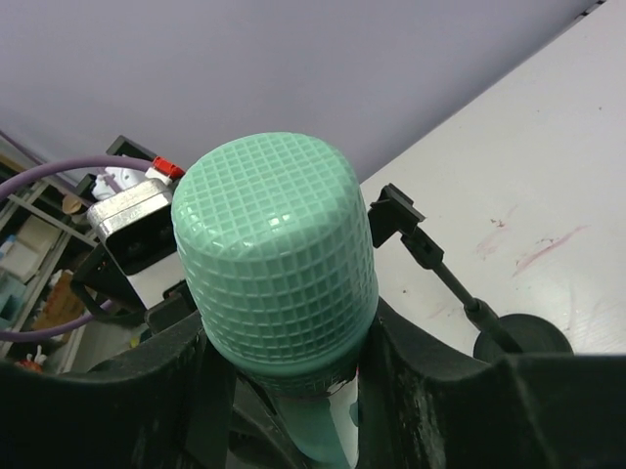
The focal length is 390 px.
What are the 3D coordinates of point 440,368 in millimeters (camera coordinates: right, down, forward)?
(21, 23, 65)

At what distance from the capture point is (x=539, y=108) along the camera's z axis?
25.85 inches

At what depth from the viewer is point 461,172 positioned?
694mm

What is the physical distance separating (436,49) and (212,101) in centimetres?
45.9

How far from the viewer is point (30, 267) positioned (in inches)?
101.76

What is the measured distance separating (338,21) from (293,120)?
8.07 inches

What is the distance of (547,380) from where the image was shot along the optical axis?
0.033m

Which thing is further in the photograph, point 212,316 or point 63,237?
point 63,237

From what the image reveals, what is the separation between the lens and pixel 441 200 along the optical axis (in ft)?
2.251

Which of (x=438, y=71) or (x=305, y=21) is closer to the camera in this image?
(x=305, y=21)

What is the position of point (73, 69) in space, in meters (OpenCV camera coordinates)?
(-0.435, -0.300, 0.683)

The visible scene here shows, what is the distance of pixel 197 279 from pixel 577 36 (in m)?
0.874

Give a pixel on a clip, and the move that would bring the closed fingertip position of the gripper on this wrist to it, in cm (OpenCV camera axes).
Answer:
[395, 209], offset (6.1, -3.8, 11.4)

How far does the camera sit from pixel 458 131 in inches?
29.87

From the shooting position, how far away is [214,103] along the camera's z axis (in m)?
0.757

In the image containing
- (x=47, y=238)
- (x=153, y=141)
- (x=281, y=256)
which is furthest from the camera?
(x=47, y=238)

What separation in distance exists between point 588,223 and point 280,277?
556 mm

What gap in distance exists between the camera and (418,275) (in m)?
0.630
